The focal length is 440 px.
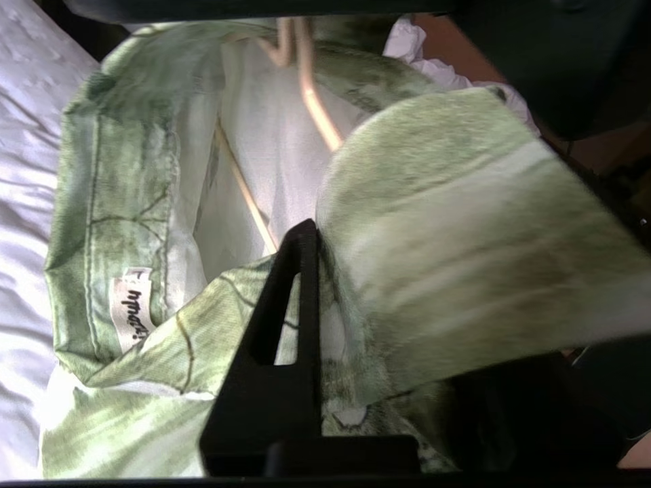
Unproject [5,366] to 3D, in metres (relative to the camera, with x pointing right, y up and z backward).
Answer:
(-0.293, -0.112, -0.399)

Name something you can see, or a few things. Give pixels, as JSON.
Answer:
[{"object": "shirt", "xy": [102, 223]}]

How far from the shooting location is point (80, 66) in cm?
78.4

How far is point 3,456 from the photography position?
353 millimetres

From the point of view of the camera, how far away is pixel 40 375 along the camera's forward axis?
0.403 metres

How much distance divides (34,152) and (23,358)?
0.309m

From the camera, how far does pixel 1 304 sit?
0.439 m

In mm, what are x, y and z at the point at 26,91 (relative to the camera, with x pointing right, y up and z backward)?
(-454, 232, -667)

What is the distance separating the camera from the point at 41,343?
426mm

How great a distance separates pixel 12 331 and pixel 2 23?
62.1 centimetres

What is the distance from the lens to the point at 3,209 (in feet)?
1.681

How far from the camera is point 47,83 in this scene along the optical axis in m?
0.700

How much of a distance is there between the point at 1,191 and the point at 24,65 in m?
0.299

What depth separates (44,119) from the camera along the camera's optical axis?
2.107 ft
